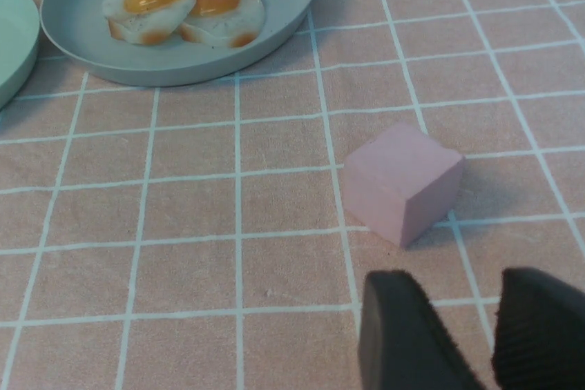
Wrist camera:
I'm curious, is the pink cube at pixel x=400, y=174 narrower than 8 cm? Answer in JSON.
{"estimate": true}
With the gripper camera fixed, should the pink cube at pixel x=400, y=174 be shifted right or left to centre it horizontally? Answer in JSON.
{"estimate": "left"}
